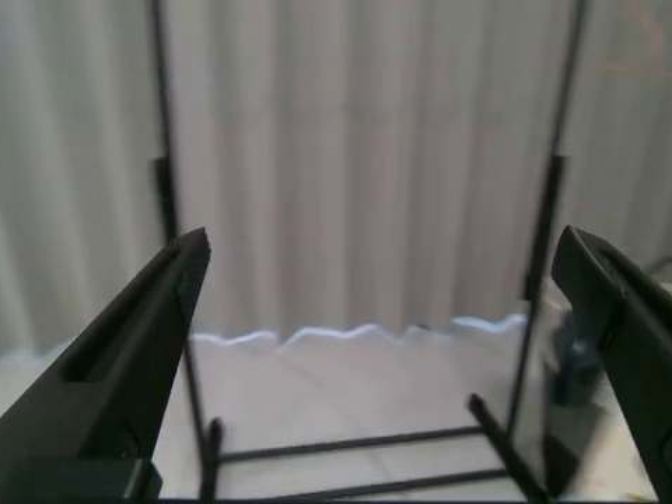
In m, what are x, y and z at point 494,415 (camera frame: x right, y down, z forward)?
(0.447, 0.458, 1.248)

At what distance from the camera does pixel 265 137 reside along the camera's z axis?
4.436ft

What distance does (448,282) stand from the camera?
5.080 feet

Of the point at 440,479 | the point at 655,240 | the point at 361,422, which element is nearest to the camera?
the point at 440,479

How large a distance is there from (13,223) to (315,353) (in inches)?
39.13

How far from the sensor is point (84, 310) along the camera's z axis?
148.4 cm

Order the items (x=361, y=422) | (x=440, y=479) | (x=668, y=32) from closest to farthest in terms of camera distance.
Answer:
(x=440, y=479) < (x=361, y=422) < (x=668, y=32)

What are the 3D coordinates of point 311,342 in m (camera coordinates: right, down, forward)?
(-0.082, 0.315, 1.572)

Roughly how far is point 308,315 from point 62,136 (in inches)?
36.68

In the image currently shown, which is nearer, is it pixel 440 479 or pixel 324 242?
pixel 440 479

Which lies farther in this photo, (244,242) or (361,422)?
(244,242)

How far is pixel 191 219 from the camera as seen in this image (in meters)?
1.411

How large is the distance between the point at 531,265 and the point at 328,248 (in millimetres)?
723

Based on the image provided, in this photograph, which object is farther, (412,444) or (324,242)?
(324,242)

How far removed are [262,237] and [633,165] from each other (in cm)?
128.5

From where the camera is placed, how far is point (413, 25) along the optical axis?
127.8cm

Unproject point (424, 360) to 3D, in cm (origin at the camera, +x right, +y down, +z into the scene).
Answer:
(29.7, 36.0, 148.8)

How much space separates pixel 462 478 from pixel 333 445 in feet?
1.037

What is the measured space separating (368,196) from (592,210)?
0.801m

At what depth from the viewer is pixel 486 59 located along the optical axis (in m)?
1.337

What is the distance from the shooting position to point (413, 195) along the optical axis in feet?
4.763

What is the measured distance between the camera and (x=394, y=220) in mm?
1478

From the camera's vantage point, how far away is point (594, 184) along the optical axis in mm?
1521
